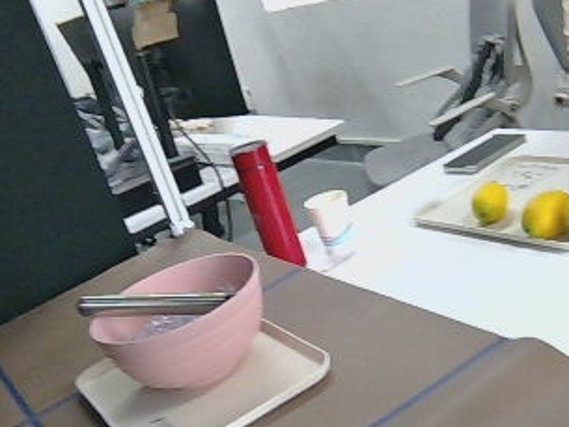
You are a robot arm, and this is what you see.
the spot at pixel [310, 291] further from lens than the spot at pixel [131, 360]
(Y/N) Y.
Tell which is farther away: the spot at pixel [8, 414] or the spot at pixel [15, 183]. spot at pixel [15, 183]
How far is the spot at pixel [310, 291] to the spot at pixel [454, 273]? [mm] 241
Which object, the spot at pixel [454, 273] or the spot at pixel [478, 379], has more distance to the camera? spot at pixel [454, 273]
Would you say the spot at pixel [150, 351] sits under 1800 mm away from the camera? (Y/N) Y.
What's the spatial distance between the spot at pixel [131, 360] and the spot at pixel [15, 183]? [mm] 605
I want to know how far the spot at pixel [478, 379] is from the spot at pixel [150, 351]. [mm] 329
